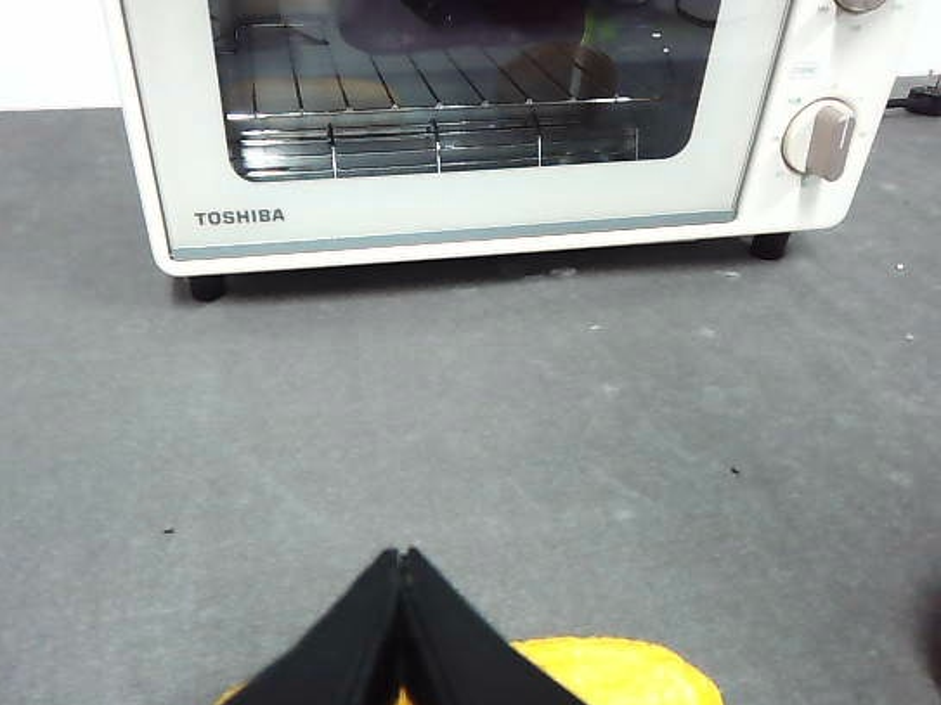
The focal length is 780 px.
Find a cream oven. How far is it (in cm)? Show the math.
Location: (666, 108)
Edges: (132, 149), (869, 149)
Size in the image = 869 - 132 = 737 px
Actual size ≈ 35.7 cm
Depth = focal length × actual size / size in the image = 780 × 35.7 / 737 = 37.8 cm
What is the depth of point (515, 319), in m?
0.405
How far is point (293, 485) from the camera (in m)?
0.307
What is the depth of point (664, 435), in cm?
33.1
